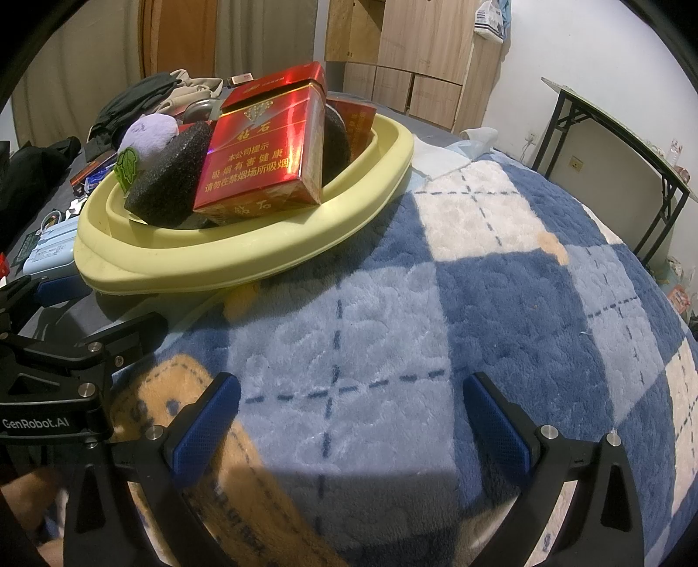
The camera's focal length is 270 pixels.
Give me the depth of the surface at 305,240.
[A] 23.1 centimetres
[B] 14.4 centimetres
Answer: B
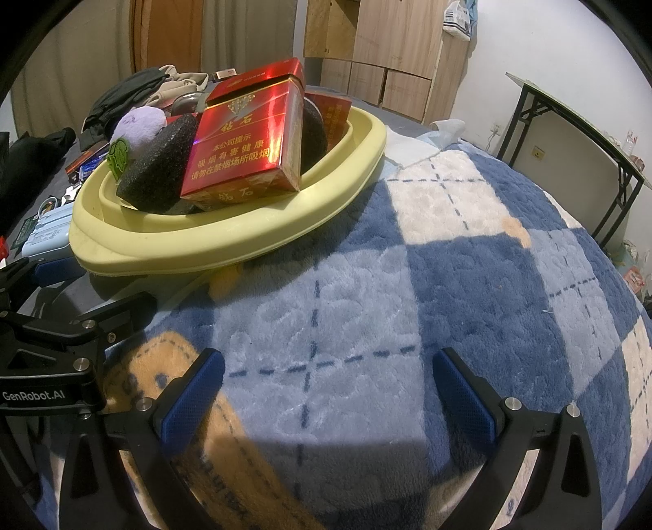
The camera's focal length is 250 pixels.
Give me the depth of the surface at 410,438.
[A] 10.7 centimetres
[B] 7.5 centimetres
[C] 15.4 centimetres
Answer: A
